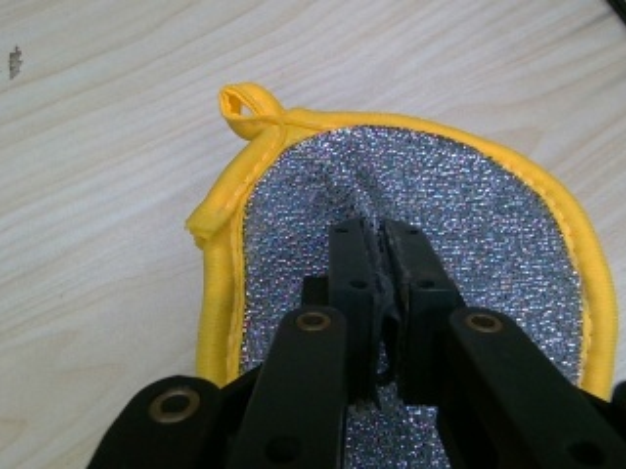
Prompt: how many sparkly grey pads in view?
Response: Just one

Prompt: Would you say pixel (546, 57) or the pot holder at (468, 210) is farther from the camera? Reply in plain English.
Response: The more distant is pixel (546, 57).

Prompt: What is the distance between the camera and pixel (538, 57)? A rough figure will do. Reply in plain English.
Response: The depth is 19 cm.

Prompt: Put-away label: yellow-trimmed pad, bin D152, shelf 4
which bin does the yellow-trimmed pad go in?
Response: It goes in bin D152.

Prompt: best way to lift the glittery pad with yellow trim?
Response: Pinch a fold of the fabric firmly and lift slowly so it doesn't slip out.

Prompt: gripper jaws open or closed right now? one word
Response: Closed

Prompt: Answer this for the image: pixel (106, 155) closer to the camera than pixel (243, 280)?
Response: No.

